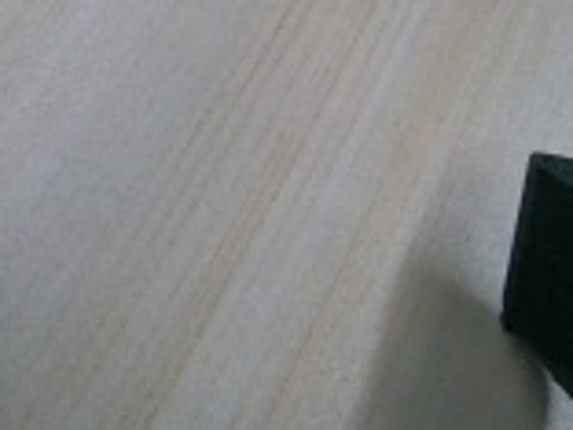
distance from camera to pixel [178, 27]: 12 cm
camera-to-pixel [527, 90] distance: 13 cm
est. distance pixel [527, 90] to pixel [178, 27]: 5 cm
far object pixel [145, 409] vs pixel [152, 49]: pixel [152, 49]
